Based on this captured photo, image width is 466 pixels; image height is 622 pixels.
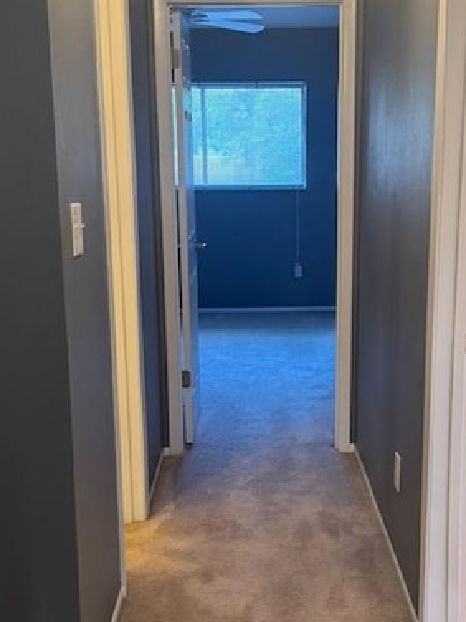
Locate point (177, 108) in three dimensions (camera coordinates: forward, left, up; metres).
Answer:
(4.52, 0.25, 0.94)

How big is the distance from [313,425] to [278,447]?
44 centimetres

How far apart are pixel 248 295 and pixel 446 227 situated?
20.9ft

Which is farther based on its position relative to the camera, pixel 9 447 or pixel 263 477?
pixel 263 477

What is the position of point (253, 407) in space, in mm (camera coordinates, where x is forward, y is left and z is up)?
(5510, -123, -573)

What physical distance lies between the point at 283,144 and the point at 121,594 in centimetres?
610

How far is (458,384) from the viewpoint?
2.49 m

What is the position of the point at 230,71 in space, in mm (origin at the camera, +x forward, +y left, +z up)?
(8400, 13, 2053)

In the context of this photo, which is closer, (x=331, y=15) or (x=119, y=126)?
(x=119, y=126)

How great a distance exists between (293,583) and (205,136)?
19.6 feet

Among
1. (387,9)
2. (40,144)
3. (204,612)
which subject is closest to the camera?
(40,144)

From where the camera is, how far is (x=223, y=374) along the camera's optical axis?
641cm

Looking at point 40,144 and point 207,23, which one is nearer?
point 40,144

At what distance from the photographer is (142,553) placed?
345cm

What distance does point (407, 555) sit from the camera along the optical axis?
2.95 metres

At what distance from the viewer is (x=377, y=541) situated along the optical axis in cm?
346

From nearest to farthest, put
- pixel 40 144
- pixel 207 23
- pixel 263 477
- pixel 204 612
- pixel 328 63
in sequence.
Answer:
pixel 40 144 < pixel 204 612 < pixel 263 477 < pixel 207 23 < pixel 328 63

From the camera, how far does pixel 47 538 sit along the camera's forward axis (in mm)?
2299

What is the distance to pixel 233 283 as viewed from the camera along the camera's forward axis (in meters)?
8.80

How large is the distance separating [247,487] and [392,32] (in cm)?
197

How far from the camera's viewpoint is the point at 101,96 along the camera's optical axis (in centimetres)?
284

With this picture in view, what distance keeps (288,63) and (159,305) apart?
4498mm

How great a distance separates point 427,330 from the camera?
8.38 ft
